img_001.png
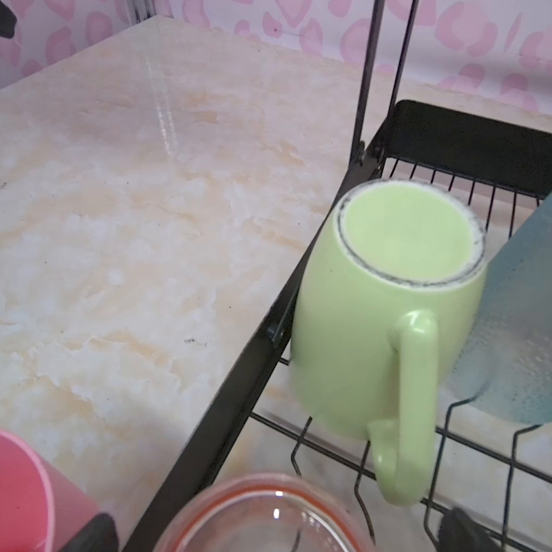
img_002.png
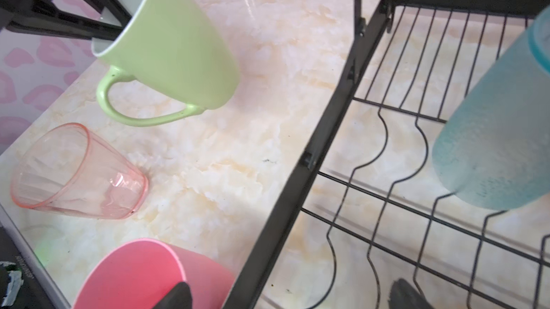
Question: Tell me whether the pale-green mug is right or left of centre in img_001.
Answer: right

